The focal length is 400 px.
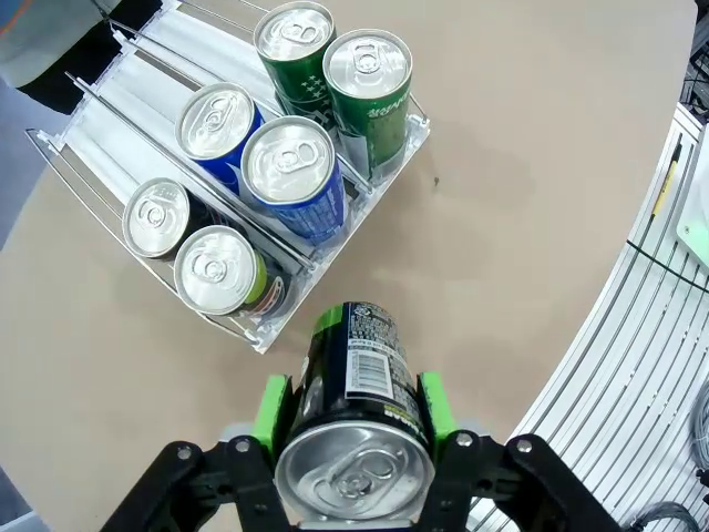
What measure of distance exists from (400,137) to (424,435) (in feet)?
0.741

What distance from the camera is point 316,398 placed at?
0.394ft

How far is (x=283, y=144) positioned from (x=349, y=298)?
16.4cm

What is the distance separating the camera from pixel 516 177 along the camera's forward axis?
0.342 meters

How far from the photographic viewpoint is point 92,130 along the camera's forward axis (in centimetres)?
37.3

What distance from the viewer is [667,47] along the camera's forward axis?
349 millimetres

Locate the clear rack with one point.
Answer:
(90, 137)

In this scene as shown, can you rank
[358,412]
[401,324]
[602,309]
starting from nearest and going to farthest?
[358,412], [401,324], [602,309]

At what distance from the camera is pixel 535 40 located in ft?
1.169

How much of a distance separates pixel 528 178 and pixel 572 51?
18.0cm

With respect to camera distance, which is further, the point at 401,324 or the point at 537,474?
the point at 401,324

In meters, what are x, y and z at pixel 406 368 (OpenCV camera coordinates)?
(0.019, 0.038, 0.150)

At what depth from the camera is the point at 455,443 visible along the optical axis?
0.334ft

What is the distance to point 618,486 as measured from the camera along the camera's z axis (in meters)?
0.416

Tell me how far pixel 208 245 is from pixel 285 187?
58mm

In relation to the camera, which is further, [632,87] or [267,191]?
[632,87]

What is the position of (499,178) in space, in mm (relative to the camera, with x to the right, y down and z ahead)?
(131, -83, 343)

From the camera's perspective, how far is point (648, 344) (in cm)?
43.8
